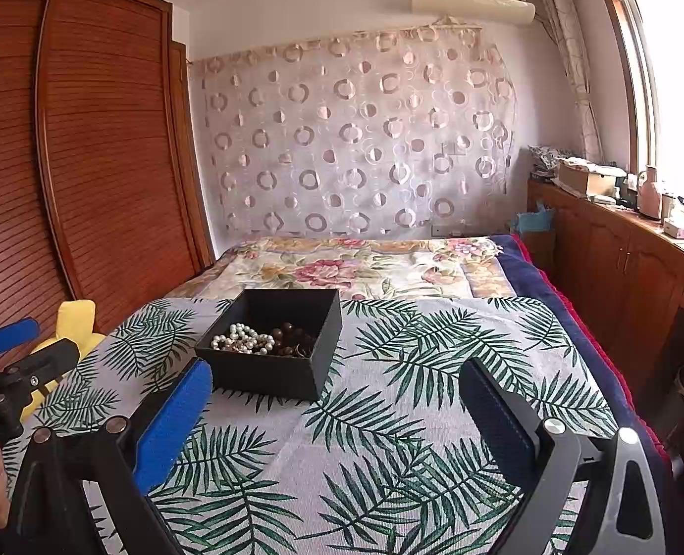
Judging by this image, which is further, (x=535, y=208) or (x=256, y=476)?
(x=535, y=208)

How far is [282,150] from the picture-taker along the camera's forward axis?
2030 millimetres

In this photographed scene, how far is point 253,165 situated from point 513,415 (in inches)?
91.34

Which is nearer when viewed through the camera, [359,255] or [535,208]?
[359,255]

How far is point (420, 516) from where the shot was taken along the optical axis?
16.0cm

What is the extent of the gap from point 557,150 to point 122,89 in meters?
2.545

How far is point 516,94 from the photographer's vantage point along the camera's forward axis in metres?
1.602

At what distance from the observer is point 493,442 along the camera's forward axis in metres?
0.074

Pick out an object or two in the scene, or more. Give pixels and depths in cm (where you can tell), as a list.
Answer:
- brown beads [292, 339]: 33.3 cm
- pearls [243, 339]: 33.6 cm
- wooden counter [634, 250]

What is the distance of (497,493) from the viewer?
162mm

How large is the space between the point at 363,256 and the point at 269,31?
1847mm

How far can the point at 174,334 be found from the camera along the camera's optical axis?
0.403 meters

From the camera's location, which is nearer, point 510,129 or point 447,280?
point 447,280

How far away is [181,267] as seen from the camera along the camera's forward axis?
1.289 m

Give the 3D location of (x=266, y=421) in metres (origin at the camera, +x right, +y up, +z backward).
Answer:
(-0.070, -0.136, -0.258)

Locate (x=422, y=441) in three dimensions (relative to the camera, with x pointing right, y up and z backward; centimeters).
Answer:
(6.8, -13.7, -22.2)

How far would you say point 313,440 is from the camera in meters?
0.236

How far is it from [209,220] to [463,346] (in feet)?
7.882
